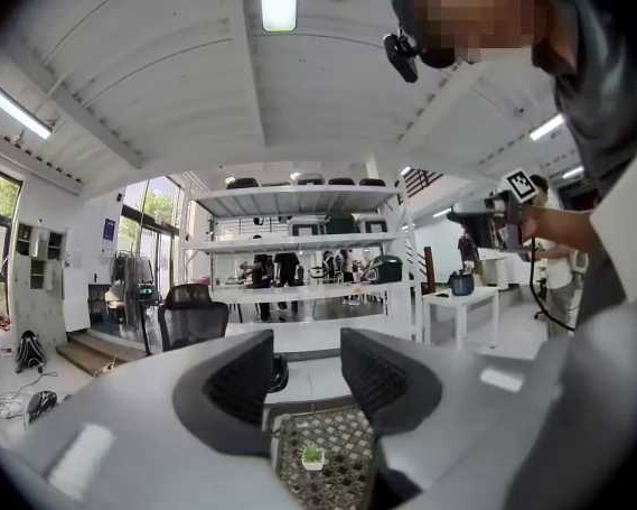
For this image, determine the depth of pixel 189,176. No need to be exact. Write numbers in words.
Four hundred ninety-one centimetres
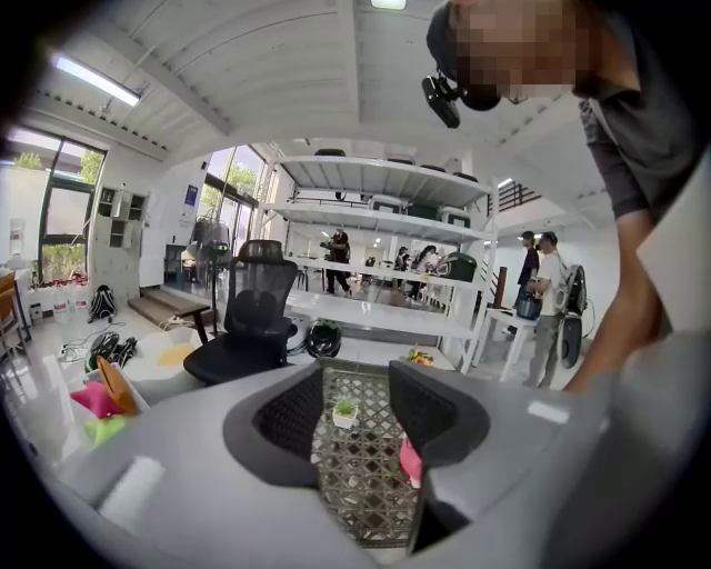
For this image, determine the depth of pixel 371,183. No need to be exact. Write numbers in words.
One hundred fifty-one centimetres
